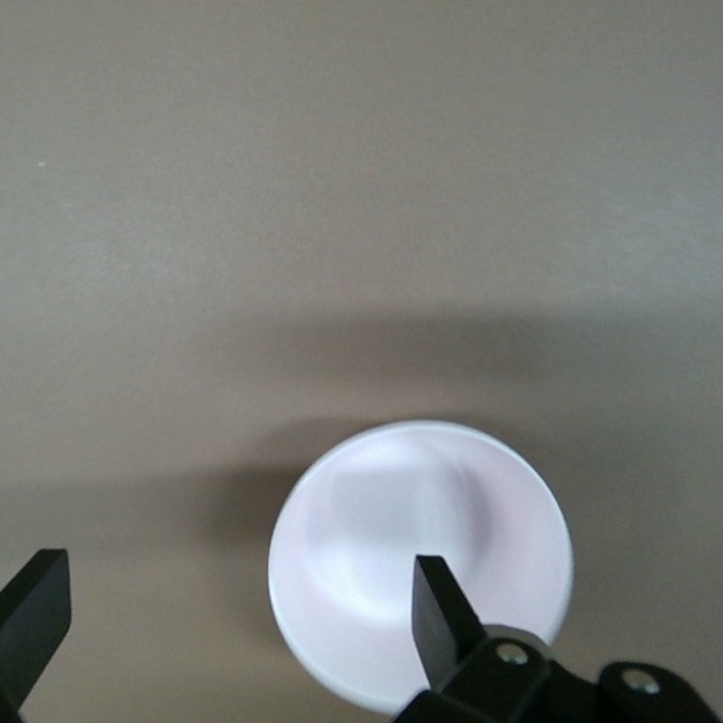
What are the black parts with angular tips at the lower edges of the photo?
They appear to be the fingers of the gripper.
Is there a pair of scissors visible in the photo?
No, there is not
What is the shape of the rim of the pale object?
Round, nearly circular
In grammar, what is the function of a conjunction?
A conjunction joins words, phrases, or clauses together.
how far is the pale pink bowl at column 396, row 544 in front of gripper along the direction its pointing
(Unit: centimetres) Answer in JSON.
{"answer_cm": 10}
